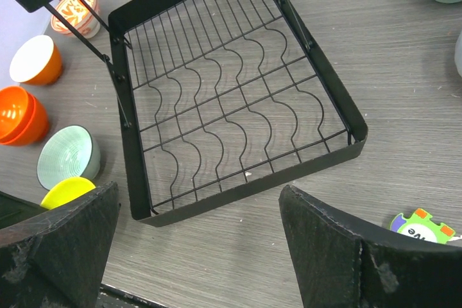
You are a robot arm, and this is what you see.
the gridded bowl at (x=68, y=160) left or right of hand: left
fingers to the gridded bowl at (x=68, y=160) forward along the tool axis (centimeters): 21.6
